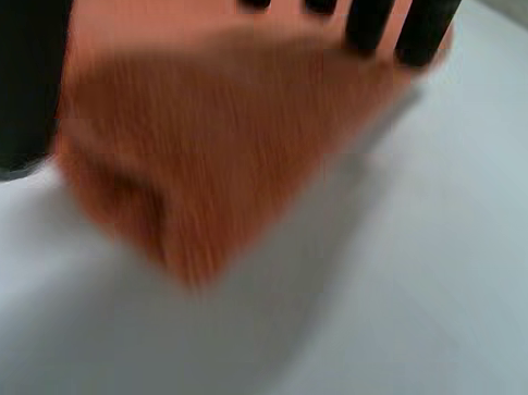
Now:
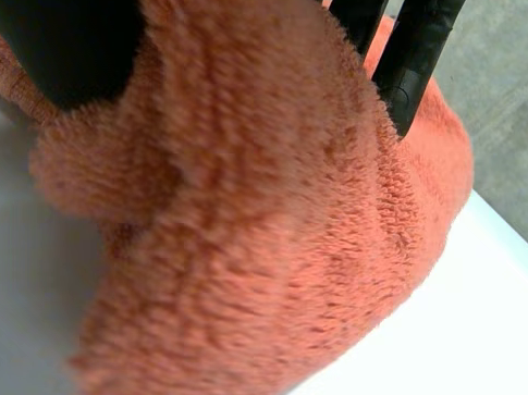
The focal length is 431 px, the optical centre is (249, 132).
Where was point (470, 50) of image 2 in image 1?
out of view
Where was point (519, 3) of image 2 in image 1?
out of view
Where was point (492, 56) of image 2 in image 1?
out of view
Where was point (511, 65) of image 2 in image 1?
out of view
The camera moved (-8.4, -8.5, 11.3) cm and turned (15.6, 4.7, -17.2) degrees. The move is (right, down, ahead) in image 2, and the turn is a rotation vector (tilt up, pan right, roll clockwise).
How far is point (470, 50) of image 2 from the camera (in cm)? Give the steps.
In image 1: out of view, so can't triangulate
Estimated depth ≈ 58.6 cm
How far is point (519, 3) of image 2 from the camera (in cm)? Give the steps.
In image 1: out of view, so can't triangulate
Estimated depth ≈ 55.5 cm
